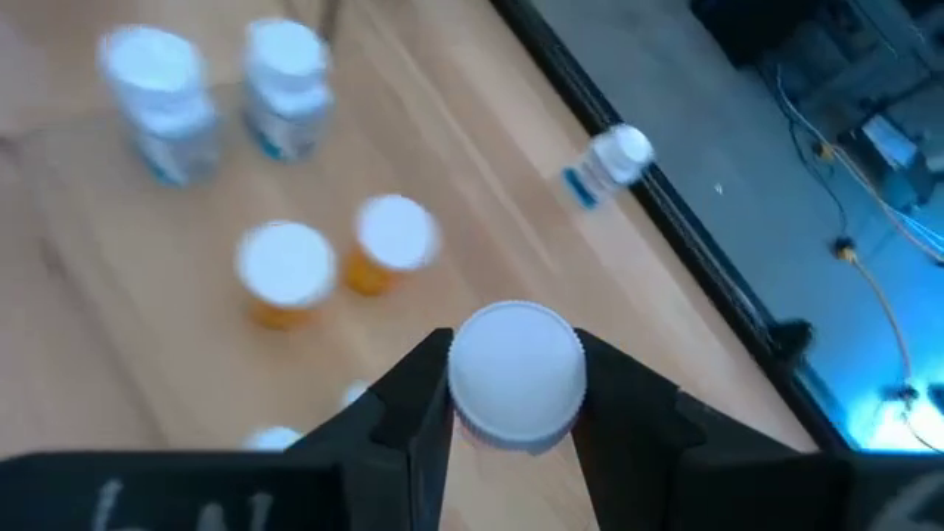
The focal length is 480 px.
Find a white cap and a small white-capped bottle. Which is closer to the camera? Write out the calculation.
White cap: pixel (516, 351), depth ≈ 9.1 cm
Small white-capped bottle: pixel (617, 157), depth ≈ 43.7 cm
Comparison: 9.1 < 43.7
Closer to the camera: white cap
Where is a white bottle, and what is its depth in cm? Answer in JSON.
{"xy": [152, 64], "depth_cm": 23.4}
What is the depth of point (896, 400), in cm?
194.0
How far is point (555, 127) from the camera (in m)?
0.523
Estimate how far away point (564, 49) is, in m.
0.556
